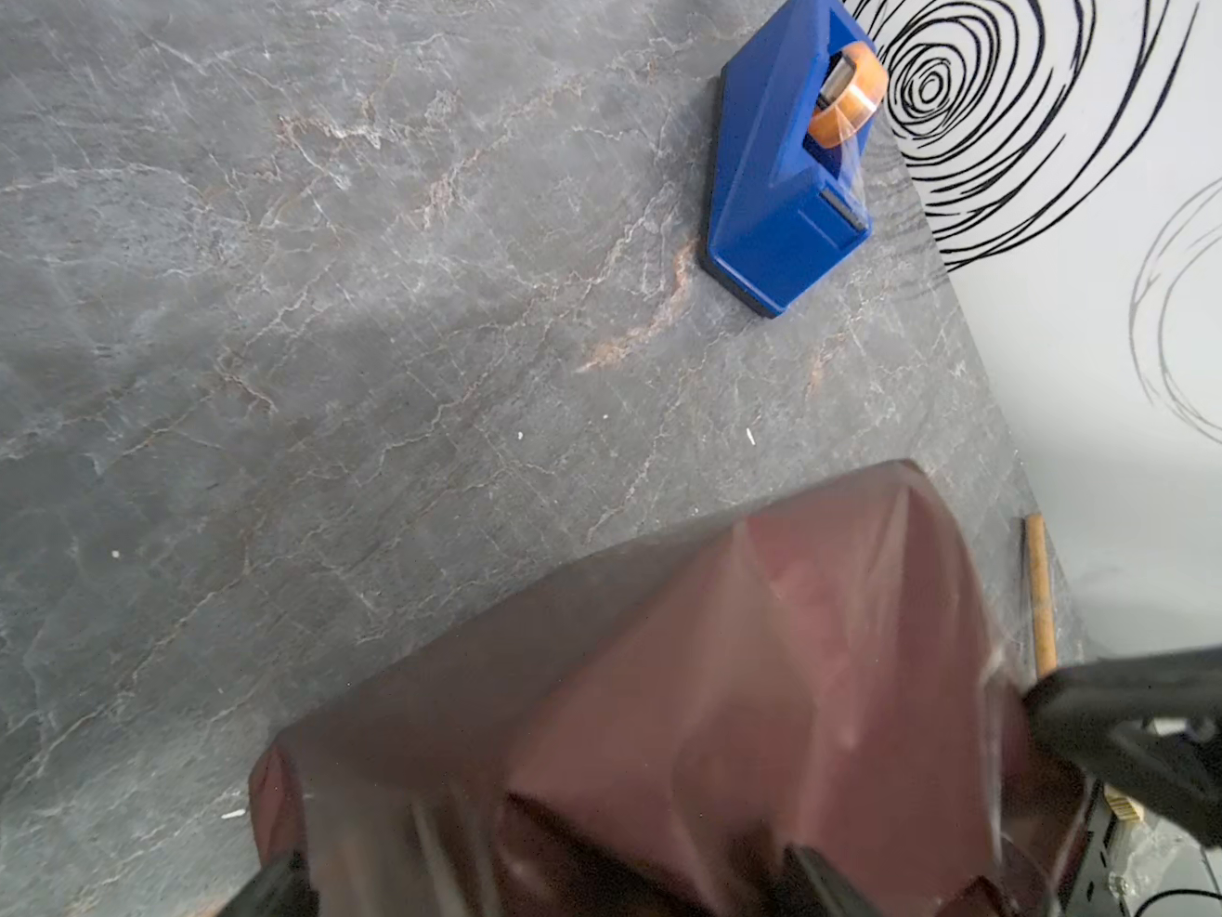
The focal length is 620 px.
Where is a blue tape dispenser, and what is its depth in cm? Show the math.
Location: (786, 176)
Edge pixels: (713, 139), (862, 155)
Apparent size = √((862 - 713)² + (155 - 139)²) = 150 px
Actual size ≈ 8.0 cm
Depth = focal length × actual size / apparent size = 620 × 8.0 / 150 = 33.1 cm
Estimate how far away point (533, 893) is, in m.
0.074
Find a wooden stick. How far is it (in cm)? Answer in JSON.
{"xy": [1040, 589], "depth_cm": 47.2}
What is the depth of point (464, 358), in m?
0.240
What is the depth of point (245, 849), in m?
0.167
